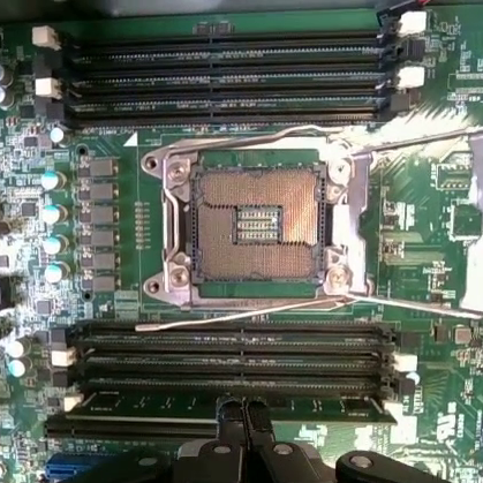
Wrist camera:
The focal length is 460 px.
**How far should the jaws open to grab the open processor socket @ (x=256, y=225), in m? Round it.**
0.06 m

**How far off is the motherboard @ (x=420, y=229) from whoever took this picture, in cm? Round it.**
20 cm

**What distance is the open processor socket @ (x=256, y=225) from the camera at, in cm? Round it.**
20 cm

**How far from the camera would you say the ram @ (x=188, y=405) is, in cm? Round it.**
20 cm

